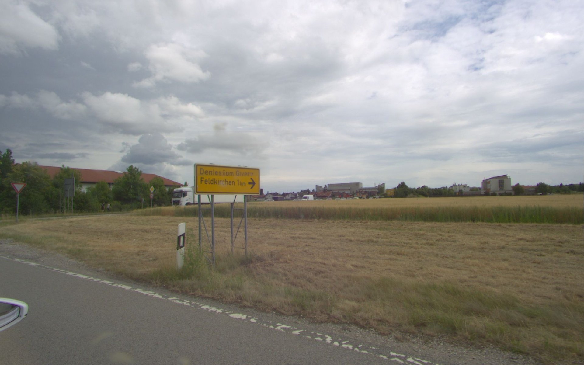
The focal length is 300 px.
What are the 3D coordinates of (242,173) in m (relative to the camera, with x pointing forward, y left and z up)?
(7.73, 1.29, 0.36)

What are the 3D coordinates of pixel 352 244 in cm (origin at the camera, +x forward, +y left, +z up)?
(1042, -208, -188)

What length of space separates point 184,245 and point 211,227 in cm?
621

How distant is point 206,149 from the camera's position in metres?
6.88

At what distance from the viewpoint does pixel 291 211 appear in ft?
75.8

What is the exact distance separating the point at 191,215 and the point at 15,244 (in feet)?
52.4

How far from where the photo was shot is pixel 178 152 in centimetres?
656

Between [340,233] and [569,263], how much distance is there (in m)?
7.33

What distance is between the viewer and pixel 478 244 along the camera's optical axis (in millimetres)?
9897

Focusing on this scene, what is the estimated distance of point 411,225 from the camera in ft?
52.6

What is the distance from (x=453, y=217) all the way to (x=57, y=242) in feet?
64.0

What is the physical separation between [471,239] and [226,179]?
8843 mm

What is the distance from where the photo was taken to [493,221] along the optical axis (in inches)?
660

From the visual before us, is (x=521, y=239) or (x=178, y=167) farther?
(x=521, y=239)

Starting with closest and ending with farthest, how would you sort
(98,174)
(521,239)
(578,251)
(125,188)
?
1. (578,251)
2. (521,239)
3. (125,188)
4. (98,174)

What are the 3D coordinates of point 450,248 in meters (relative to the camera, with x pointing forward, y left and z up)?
(9.13, -4.84, -1.77)

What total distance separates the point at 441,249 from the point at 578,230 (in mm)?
8768

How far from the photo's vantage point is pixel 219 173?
708 cm

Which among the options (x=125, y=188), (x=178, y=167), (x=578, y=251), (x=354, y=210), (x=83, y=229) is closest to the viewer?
(x=178, y=167)

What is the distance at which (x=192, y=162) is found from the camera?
6740mm

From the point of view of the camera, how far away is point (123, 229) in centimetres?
1580

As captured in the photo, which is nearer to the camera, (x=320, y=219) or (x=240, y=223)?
(x=240, y=223)

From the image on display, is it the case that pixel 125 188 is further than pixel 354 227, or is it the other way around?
pixel 125 188
